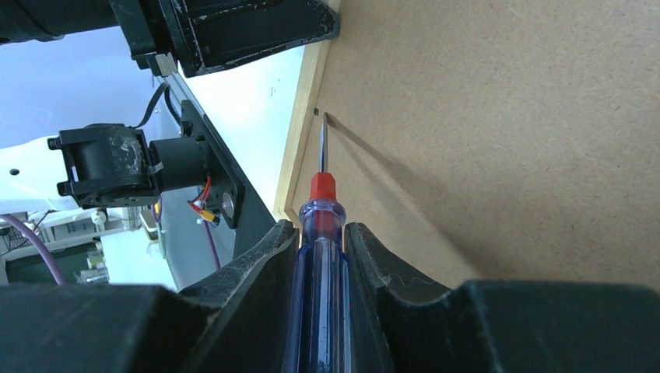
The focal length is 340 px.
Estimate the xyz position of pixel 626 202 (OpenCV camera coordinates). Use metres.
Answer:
(0.090, 0.005, 0.100)

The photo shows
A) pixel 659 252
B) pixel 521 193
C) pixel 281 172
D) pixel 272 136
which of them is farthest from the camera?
pixel 272 136

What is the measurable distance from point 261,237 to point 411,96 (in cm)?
24.0

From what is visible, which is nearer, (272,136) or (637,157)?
(637,157)

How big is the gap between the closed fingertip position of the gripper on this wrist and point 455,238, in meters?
0.061

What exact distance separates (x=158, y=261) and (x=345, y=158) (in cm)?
277.4

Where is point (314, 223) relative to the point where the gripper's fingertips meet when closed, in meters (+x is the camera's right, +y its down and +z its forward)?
(-0.002, -0.003, -0.015)

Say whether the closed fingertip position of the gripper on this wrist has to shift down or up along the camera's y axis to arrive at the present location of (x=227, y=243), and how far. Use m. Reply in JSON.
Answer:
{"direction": "down", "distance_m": 0.057}

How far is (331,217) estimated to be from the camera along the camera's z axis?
0.137 m

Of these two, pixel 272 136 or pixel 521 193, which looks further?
pixel 272 136

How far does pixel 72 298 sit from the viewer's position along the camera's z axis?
0.105ft

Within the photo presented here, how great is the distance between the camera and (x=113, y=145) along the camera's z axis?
1.127 ft

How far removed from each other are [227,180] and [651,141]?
1.146 feet

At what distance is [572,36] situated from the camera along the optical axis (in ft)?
0.341

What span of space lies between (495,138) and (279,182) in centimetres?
17.5

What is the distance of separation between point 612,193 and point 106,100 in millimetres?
700

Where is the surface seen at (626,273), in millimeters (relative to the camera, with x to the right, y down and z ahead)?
(93, 27, 104)

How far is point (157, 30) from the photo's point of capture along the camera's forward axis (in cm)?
14.1

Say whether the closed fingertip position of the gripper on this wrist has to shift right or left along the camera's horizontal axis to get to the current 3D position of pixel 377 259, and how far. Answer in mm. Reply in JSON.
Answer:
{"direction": "right", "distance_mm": 17}

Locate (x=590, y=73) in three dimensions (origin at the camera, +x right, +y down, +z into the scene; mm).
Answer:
(80, -35, 102)

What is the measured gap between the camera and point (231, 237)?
42.2 centimetres

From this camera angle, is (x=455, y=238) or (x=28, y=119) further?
(x=28, y=119)

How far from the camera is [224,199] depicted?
0.395 m

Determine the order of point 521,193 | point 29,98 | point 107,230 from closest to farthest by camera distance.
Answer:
point 521,193
point 29,98
point 107,230

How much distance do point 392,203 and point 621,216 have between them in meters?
0.096

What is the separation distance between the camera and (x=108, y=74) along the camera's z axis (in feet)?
1.857

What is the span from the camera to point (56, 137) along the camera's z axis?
1.065 feet
